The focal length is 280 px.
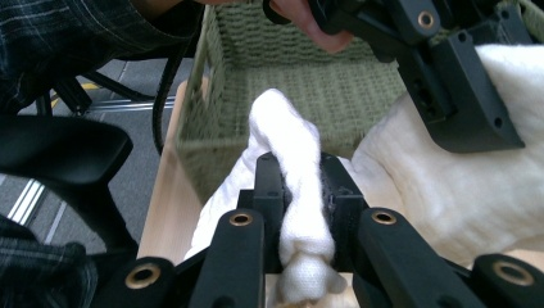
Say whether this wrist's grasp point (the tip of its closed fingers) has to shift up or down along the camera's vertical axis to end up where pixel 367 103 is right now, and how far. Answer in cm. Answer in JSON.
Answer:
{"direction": "up", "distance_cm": 7.8}

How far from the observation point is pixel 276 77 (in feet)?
1.429

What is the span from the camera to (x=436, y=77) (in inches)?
4.56

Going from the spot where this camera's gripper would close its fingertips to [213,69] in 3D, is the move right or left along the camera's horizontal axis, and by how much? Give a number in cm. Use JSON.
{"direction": "left", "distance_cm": 8.2}

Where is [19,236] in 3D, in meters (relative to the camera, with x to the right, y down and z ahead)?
(-0.294, 0.097, 0.324)

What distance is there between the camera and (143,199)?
105.5 centimetres

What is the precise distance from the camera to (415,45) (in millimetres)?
115

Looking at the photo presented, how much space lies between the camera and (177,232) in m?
0.294

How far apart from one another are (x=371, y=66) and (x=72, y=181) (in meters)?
0.438

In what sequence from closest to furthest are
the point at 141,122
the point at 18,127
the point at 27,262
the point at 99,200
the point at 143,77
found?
the point at 27,262, the point at 18,127, the point at 99,200, the point at 141,122, the point at 143,77

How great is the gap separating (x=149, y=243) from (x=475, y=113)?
29.5 centimetres

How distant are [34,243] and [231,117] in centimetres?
27.6

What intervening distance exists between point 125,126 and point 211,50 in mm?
1118

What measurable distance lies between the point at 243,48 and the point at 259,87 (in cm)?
6.6

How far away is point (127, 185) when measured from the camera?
1099mm

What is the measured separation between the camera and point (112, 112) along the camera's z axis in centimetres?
134.2

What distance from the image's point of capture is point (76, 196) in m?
0.374

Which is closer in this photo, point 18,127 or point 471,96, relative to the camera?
point 471,96

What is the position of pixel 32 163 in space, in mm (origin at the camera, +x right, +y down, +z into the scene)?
(-271, 11, 315)

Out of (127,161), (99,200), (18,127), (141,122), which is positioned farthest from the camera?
(141,122)

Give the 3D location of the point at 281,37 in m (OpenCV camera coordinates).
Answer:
(0.015, -0.173, 0.414)

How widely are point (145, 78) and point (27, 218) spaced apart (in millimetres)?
817

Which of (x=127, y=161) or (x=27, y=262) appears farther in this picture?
(x=127, y=161)

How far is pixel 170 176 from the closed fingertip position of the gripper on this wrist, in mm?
262

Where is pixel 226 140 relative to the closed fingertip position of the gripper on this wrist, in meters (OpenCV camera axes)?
(-0.048, -0.018, 0.130)

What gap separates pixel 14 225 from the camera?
0.333 metres
